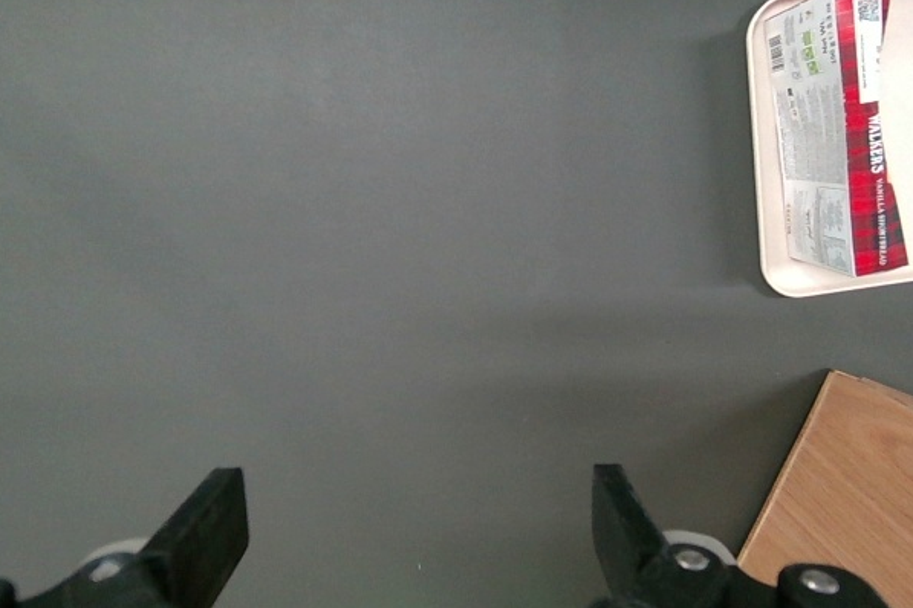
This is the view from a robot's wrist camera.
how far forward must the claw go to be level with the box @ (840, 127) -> It's 29.7 cm.
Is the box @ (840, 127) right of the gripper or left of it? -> The answer is right.
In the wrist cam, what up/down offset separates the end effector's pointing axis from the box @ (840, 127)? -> Roughly 11.8 cm up.
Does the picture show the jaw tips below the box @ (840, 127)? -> Yes.
